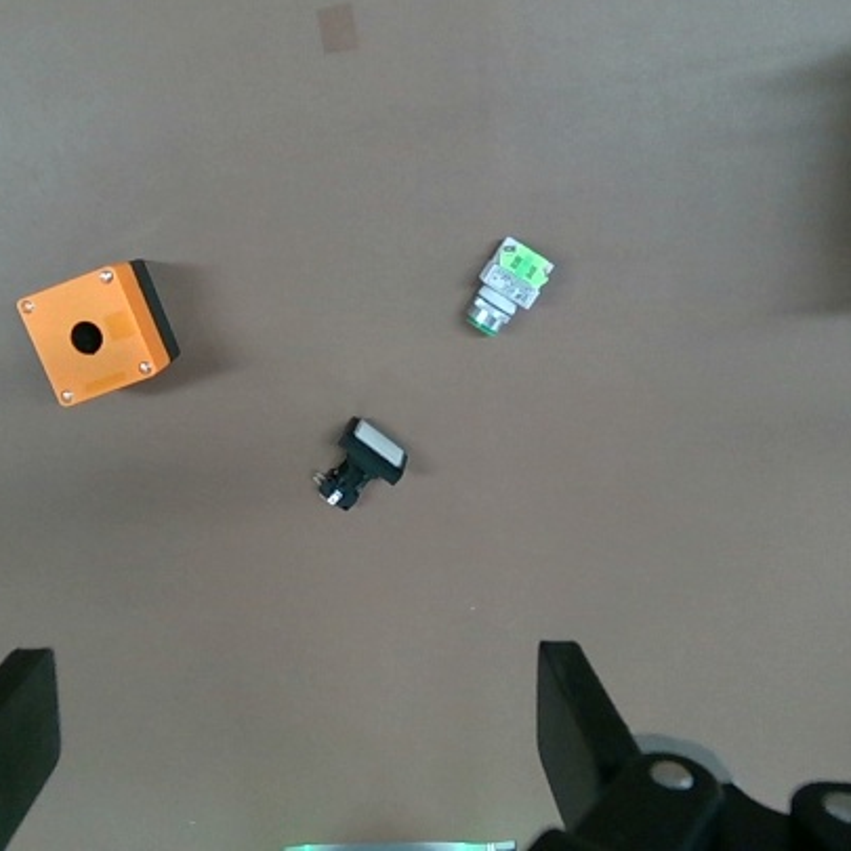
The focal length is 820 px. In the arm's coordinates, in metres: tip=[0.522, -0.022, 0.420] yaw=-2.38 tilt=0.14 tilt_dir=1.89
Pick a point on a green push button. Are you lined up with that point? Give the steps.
Green push button: at (509, 284)
Going straight down, the gripper lands at: (374, 315)
Error right in the image ≈ 0.092 m
Error up in the image ≈ 0.024 m
Image right, in the arm's axes = (cos(yaw), sin(yaw)) = (cos(-2.38), sin(-2.38)) = (-0.724, -0.690)
Image up, in the arm's axes = (-sin(yaw), cos(yaw)) = (0.690, -0.724)
Move = error right × image right + error up × image up = 0.092 × (-0.724, -0.690) + 0.024 × (0.690, -0.724) = (-0.050, -0.081) m
Goal = tip + move = (0.522, -0.022) + (-0.050, -0.081) = (0.472, -0.103) m
Length of the move = √((-0.050)² + (-0.081)²) = 0.095 m
Lined up (within 0.02 m)? 0.095 ≥ 0.02, so no
